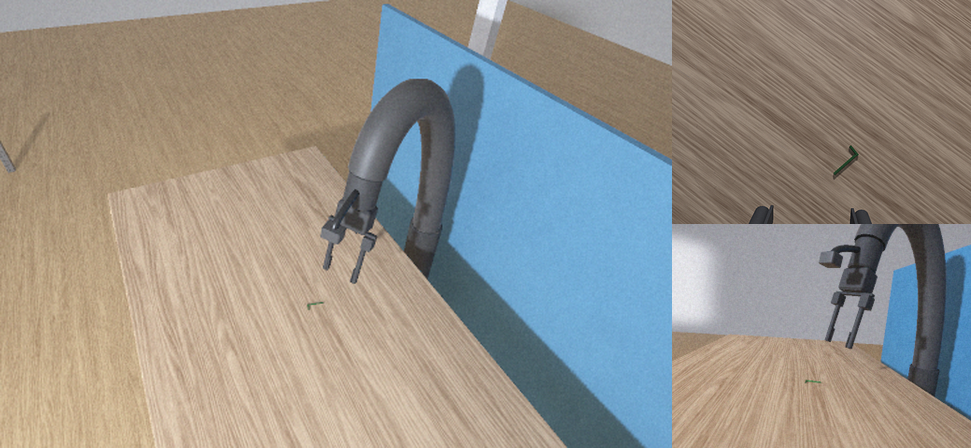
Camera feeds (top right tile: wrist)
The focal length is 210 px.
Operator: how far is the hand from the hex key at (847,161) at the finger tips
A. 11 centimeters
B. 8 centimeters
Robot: A. 11 centimeters
